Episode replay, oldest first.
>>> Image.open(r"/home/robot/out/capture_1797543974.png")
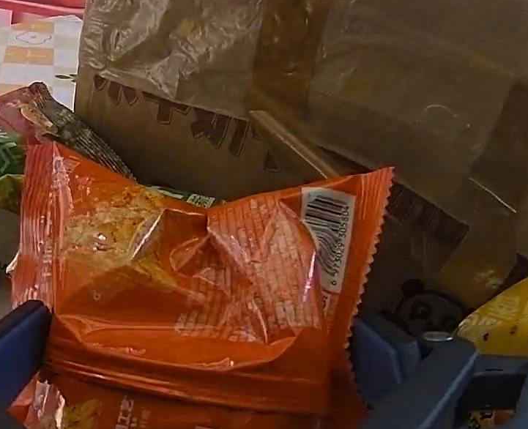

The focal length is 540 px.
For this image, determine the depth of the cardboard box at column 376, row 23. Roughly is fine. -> 0.21 m.
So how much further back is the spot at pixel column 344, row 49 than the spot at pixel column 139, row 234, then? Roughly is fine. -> 0.09 m.
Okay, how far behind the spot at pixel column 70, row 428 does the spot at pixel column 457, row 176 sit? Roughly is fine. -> 0.11 m.
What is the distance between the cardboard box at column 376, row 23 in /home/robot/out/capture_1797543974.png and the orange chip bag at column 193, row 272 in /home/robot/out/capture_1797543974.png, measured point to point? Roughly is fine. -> 0.14 m.
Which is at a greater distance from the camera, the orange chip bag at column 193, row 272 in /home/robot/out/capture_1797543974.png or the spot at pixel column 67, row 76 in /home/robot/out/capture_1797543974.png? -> The spot at pixel column 67, row 76 in /home/robot/out/capture_1797543974.png.
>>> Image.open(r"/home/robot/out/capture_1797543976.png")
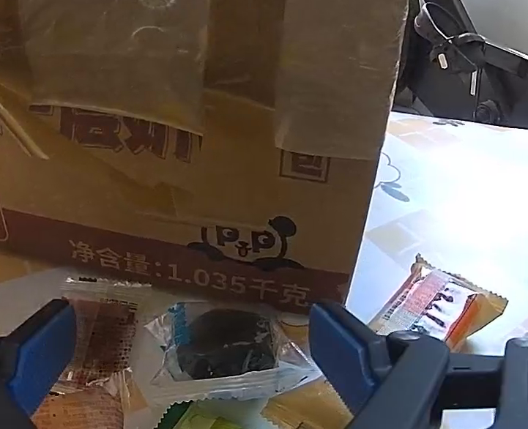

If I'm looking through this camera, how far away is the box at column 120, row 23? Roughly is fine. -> 0.20 m.
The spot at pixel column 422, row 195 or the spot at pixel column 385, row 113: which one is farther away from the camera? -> The spot at pixel column 422, row 195.
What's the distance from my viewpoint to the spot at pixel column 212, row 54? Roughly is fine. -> 0.20 m.
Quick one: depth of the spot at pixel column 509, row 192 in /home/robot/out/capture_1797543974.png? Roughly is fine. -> 0.22 m.
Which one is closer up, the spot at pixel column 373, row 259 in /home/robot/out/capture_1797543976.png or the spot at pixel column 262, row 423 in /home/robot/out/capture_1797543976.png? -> The spot at pixel column 262, row 423 in /home/robot/out/capture_1797543976.png.
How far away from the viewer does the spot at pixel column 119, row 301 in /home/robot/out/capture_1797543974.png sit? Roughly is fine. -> 0.13 m.
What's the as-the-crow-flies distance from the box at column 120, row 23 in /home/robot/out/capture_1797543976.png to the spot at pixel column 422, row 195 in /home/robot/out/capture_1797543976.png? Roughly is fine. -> 0.25 m.
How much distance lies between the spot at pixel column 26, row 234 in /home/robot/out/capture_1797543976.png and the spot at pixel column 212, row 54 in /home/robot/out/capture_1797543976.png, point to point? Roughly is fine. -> 0.16 m.
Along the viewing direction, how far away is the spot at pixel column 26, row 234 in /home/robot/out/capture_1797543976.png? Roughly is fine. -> 0.28 m.
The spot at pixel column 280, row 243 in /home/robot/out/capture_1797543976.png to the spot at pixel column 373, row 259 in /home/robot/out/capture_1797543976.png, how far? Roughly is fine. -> 0.09 m.
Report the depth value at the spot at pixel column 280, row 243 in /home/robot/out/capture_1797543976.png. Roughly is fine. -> 0.25 m.
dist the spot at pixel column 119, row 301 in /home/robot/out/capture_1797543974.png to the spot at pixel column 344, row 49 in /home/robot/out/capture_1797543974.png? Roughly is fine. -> 0.15 m.
